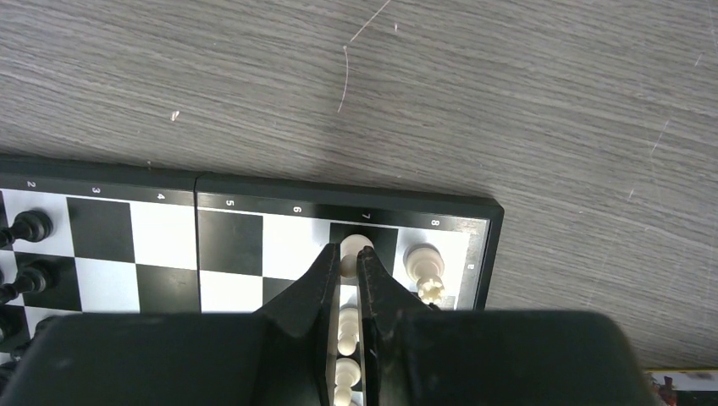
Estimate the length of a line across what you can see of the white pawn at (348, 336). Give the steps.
Real span ~ 2.2 cm
Edges: (348, 308), (348, 355)
Span in pixels = 355 - 308 = 47 px
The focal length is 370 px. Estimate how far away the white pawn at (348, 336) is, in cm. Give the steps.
Distance from the camera = focal length * real span / span in pixels = 370 * 2.2 / 47 = 17.3 cm
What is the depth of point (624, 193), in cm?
17.5
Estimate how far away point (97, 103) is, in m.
0.176
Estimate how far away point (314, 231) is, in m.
0.172
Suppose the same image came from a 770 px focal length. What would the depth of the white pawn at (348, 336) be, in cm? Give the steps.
Distance from the camera = focal length * real span / span in pixels = 770 * 2.2 / 47 = 36.0 cm
